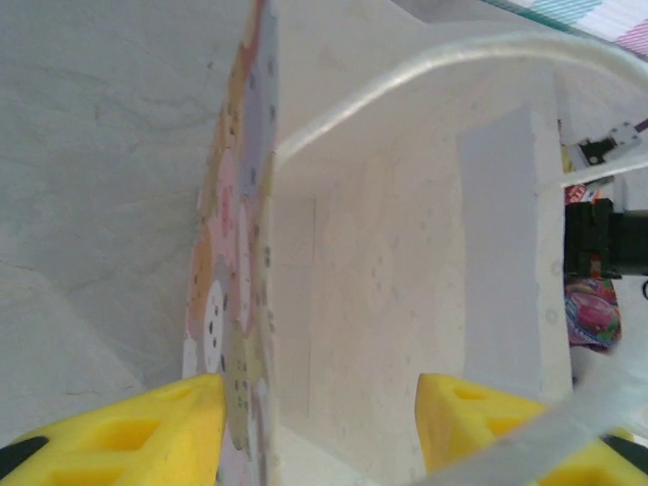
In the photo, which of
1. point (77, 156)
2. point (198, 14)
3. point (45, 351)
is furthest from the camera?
point (198, 14)

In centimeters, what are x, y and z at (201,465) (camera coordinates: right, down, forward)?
(-2.3, 4.3, 7.6)

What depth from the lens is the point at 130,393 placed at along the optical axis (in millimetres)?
317

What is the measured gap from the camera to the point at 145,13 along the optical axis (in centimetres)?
37.0

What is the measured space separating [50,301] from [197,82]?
9.11 inches

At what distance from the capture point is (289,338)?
0.371 metres

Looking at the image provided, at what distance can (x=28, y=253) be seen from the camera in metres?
0.307

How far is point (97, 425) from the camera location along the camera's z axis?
0.067 meters

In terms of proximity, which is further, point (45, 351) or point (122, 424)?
point (45, 351)

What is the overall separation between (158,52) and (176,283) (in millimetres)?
216

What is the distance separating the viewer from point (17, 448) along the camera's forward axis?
0.196ft

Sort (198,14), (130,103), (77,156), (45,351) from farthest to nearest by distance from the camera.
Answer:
(198,14), (130,103), (77,156), (45,351)

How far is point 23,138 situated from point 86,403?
0.717 ft

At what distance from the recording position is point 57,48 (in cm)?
33.8

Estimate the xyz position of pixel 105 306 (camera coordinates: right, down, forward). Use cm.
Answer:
(-17.7, 5.2, 32.1)

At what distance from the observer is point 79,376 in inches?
12.07

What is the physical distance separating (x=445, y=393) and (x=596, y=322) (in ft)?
1.547

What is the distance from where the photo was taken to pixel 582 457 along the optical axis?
0.191 feet

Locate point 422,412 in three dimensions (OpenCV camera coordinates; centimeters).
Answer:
(2.2, 3.7, 8.8)

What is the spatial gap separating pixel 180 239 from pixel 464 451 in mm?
325

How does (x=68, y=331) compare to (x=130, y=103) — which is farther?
(x=130, y=103)

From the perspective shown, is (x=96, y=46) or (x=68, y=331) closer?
(x=68, y=331)

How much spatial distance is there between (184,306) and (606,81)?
2.239 feet
